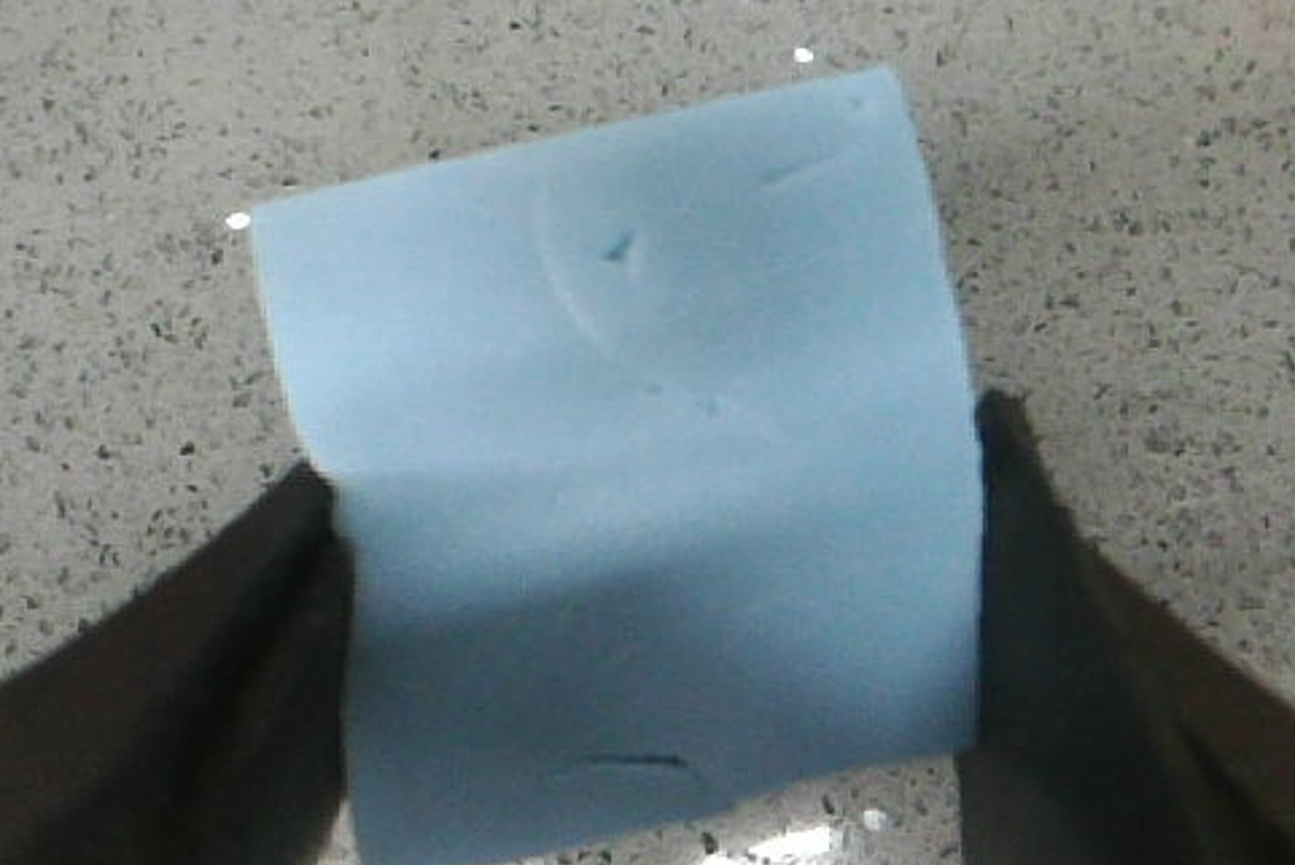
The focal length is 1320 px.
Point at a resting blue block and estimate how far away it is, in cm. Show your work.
Pixel: (625, 383)
Edges: (563, 137), (708, 812)
Apparent size = sqrt((708 - 563)^2 + (812 - 137)^2) = 690 px
Real size ≈ 5.8 cm
Depth = focal length * real size / apparent size = 1320 * 5.8 / 690 = 11.1 cm
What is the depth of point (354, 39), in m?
0.246
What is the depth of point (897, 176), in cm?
11.3
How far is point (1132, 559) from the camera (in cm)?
23.0
